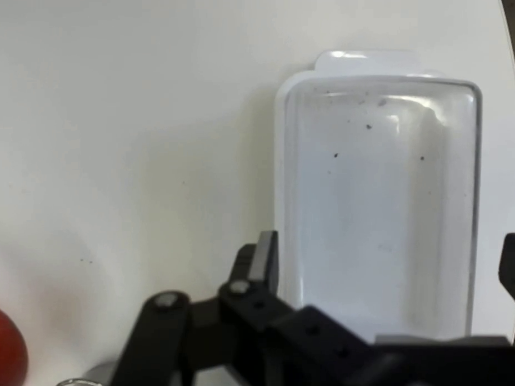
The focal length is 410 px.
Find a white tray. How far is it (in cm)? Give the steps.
Position in the image: (376, 124)
Endpoints: (275, 195), (476, 195)
Apparent size = 476 − 275 = 201 px
Actual size ≈ 11.8 cm
Depth = focal length × actual size / apparent size = 410 × 11.8 / 201 = 24.1 cm
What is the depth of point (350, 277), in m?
0.249
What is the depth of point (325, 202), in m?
0.244
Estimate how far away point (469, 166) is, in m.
0.239
